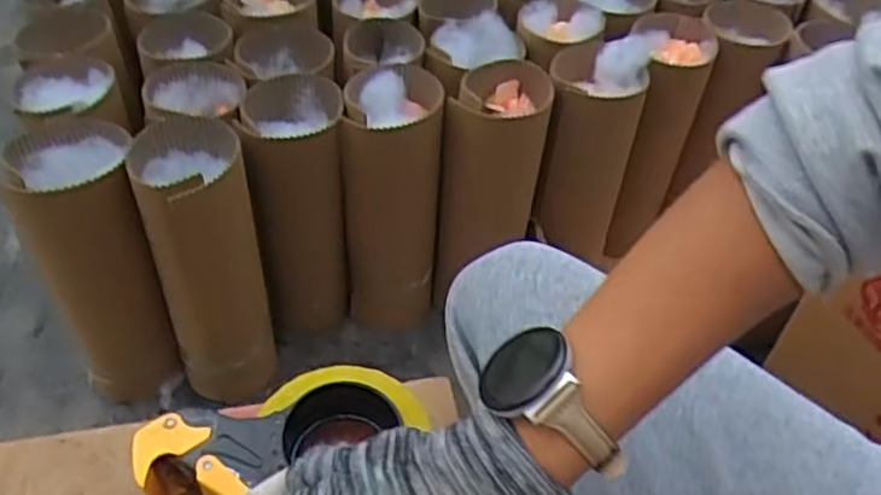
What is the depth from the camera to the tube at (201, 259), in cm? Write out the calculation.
Edges: (174, 115), (245, 401)
True size across the view ≈ 27.5 cm
Apparent size = √((245 − 174)² + (401 − 115)²) = 295 px
Focal length ≈ 790 px
Depth = focal length × true size / apparent size = 790 × 27.5 / 295 = 73.6 cm
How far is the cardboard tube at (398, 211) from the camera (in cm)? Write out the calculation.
Edges: (394, 64), (381, 327)
True size across the view ≈ 27.7 cm
Apparent size = √((394 − 381)² + (327 − 64)²) = 263 px
Depth = focal length × true size / apparent size = 790 × 27.7 / 263 = 83.2 cm
